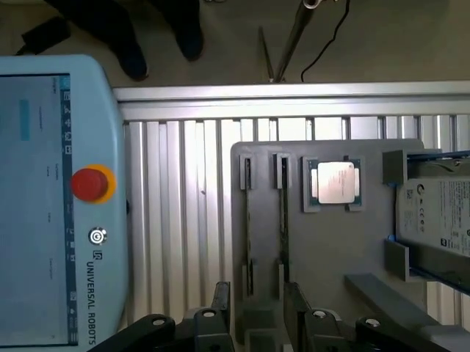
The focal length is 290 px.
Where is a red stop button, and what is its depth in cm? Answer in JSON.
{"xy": [89, 182], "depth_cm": 25.0}
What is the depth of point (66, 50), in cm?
115.4
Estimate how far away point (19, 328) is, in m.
0.275
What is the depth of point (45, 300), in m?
0.276
